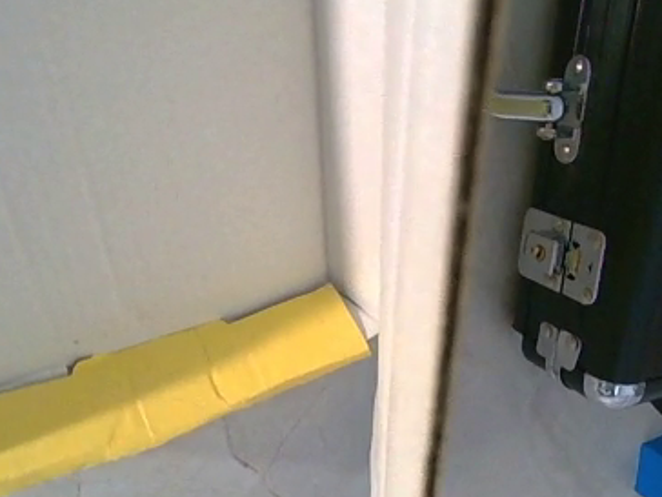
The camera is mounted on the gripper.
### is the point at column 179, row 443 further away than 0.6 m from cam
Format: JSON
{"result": false}

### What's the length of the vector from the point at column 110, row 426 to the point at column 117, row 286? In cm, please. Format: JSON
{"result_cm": 4.2}

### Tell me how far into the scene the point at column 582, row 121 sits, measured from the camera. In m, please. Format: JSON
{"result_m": 0.239}

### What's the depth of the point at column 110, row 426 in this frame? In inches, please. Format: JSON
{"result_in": 8.2}

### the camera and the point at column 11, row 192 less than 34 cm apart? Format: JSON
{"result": true}

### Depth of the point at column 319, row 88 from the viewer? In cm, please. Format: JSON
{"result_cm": 23.3}

